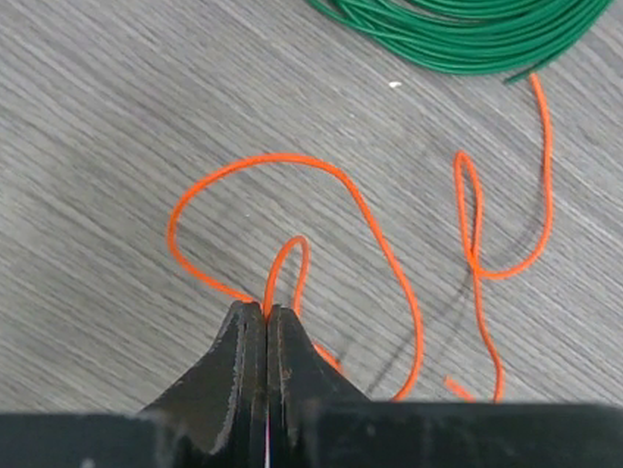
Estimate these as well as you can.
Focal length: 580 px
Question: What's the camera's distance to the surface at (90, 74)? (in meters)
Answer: 0.18

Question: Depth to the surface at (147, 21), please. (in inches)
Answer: 7

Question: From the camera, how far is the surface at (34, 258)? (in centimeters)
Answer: 18

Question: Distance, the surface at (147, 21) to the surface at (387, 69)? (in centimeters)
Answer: 8

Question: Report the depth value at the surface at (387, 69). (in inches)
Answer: 8

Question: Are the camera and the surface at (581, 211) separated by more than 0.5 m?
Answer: no

